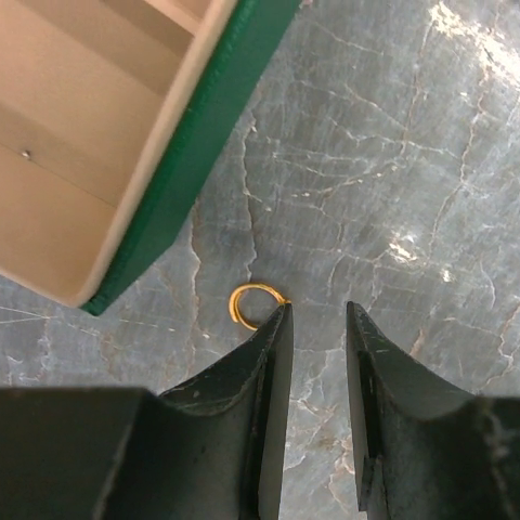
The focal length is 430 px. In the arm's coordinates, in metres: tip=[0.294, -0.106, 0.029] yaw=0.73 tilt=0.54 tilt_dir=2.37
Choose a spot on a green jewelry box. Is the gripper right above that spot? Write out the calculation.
Green jewelry box: at (108, 102)
Where the gripper would land: (321, 291)
Error right in the image ≈ -0.069 m
Error up in the image ≈ 0.070 m
Image right, in the arm's axes = (cos(yaw), sin(yaw)) = (cos(0.73), sin(0.73)) = (0.745, 0.667)
Image up, in the arm's axes = (-sin(yaw), cos(yaw)) = (-0.667, 0.745)
Move = error right * image right + error up * image up = -0.069 * (0.745, 0.667) + 0.070 * (-0.667, 0.745) = (-0.098, 0.006) m
Goal = tip + move = (0.294, -0.106) + (-0.098, 0.006) = (0.196, -0.100) m
Distance to move = sqrt((-0.098)^2 + 0.006^2) = 0.098 m
Lined up (within 0.02 m)? 0.098 >= 0.02, so no
